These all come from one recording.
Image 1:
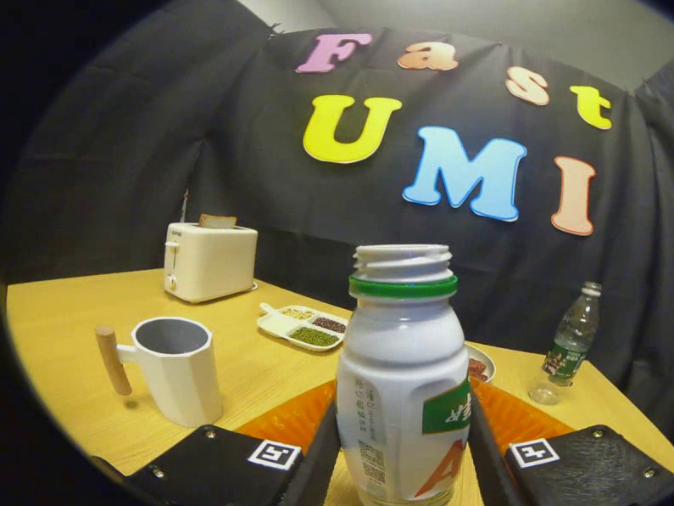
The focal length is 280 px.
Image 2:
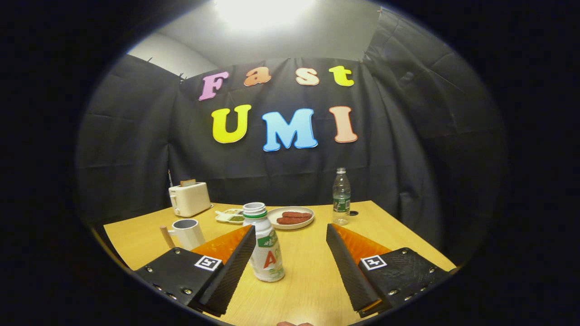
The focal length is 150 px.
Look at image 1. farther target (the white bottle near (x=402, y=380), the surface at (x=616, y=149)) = The surface at (x=616, y=149).
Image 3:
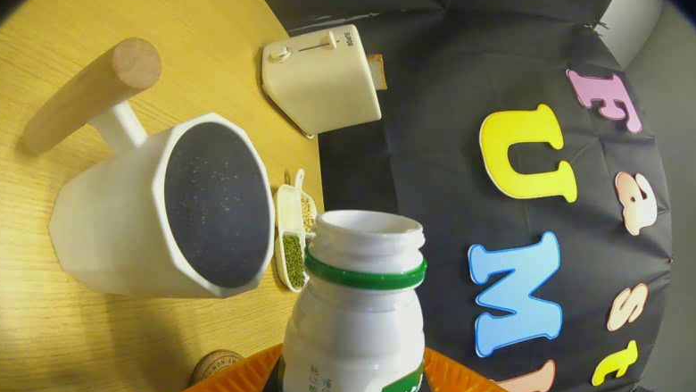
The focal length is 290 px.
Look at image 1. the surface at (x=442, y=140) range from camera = 70.1 centimeters.
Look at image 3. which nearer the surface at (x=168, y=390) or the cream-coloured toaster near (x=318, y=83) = The surface at (x=168, y=390).
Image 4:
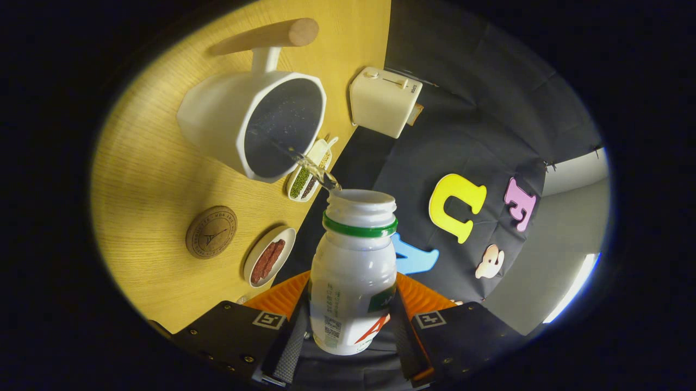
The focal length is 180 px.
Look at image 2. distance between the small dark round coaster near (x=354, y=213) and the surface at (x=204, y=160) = 96.4 centimeters.
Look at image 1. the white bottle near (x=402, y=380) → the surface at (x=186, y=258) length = 50.6 centimeters.
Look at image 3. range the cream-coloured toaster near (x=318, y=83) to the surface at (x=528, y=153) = 58.2 centimeters.
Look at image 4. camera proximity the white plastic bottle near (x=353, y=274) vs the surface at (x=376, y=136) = The white plastic bottle near (x=353, y=274).
